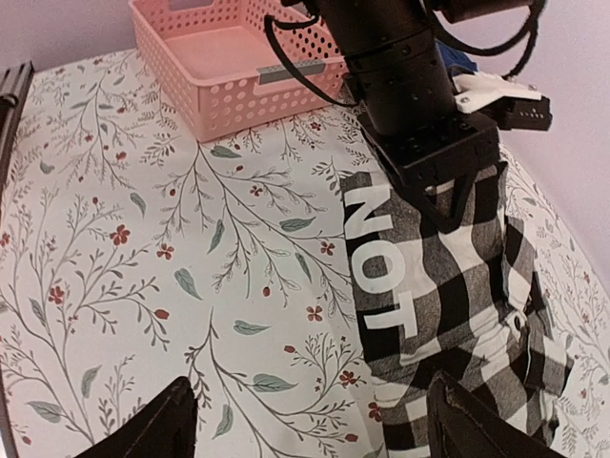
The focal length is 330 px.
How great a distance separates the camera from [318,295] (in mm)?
262

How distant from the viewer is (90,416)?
16.7 centimetres

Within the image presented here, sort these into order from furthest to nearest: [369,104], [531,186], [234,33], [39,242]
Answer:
[234,33] > [531,186] > [39,242] > [369,104]

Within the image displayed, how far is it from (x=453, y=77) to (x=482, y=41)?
41.7cm

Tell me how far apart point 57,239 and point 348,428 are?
0.945 ft

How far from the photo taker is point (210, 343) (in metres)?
0.22

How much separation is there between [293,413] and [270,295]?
0.307ft

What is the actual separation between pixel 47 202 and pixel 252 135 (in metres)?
0.23

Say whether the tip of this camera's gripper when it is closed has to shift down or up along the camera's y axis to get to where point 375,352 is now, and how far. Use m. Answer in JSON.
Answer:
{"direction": "down", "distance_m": 0.032}

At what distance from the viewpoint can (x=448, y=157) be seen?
0.16 meters

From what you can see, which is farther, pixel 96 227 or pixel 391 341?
pixel 96 227

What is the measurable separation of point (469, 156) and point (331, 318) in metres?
0.16

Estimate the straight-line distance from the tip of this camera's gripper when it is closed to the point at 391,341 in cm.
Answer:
12.6

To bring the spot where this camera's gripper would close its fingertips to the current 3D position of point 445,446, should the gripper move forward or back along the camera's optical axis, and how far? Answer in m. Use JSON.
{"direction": "back", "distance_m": 0.032}

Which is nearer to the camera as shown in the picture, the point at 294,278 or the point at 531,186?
the point at 294,278

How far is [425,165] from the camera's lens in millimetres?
164

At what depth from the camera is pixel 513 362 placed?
0.21 m

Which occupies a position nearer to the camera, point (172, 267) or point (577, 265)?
point (172, 267)

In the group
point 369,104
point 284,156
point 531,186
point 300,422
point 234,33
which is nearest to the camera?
point 369,104

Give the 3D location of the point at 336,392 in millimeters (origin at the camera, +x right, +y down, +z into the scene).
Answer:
(22, 123, 220)

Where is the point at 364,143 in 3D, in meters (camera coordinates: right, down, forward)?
(0.070, -0.101, 0.382)

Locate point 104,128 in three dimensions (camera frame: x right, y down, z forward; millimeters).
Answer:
(-232, -113, 311)

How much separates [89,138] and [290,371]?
318 mm

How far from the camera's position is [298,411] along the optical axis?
20.7 centimetres

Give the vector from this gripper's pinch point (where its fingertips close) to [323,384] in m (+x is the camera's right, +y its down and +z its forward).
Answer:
(0.011, 0.064, 0.129)

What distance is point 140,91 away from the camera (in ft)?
1.17

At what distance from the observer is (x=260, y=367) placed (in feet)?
0.72
